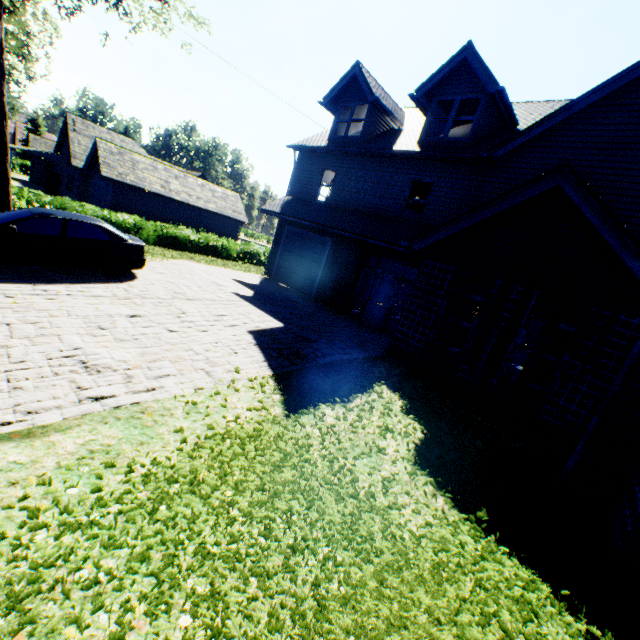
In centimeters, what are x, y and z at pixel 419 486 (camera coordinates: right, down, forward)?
(150, 251, 482)

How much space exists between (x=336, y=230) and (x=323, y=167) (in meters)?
4.61

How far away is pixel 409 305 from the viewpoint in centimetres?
959

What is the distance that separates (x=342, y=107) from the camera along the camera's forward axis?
51.0 ft

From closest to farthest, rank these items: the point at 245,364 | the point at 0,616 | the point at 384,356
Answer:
the point at 0,616 → the point at 245,364 → the point at 384,356

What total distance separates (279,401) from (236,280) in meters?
9.22

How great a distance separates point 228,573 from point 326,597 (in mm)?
941

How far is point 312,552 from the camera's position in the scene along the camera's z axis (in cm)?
343

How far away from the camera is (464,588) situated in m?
3.44

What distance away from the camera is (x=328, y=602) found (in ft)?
9.71

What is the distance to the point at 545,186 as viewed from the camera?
7043 millimetres

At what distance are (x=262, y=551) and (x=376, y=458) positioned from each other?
2436 mm

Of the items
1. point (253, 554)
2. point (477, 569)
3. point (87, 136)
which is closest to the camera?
point (253, 554)

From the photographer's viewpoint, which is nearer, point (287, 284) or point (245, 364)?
point (245, 364)

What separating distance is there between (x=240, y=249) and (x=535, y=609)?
2589 centimetres

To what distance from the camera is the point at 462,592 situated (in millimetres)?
3344

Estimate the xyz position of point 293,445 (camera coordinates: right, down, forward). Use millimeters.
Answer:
(-410, 1941, 4949)

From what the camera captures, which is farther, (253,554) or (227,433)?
(227,433)

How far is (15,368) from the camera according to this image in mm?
4836

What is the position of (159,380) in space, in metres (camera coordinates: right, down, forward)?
(-2.73, 1.03, 5.43)

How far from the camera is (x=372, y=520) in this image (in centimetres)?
400

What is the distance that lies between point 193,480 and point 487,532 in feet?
12.5
